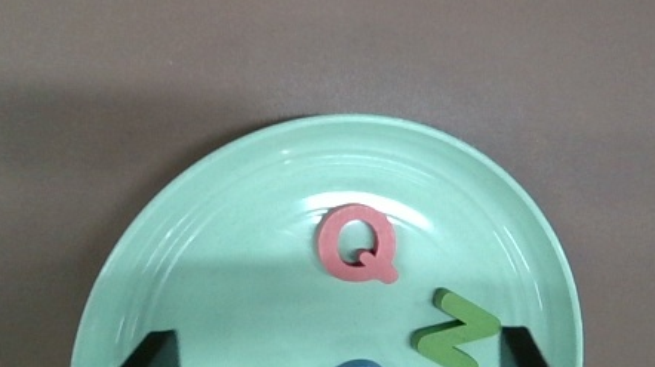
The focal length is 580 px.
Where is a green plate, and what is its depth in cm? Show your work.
Pixel: (194, 249)
Edges: (88, 300), (578, 300)
Apparent span = 578 - 88 = 490 px
Actual span ≈ 18.8 cm
Depth = focal length · actual span / apparent span = 580 · 18.8 / 490 = 22.3 cm
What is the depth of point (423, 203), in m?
0.24
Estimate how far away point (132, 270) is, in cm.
20.7
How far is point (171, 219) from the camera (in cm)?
21.0
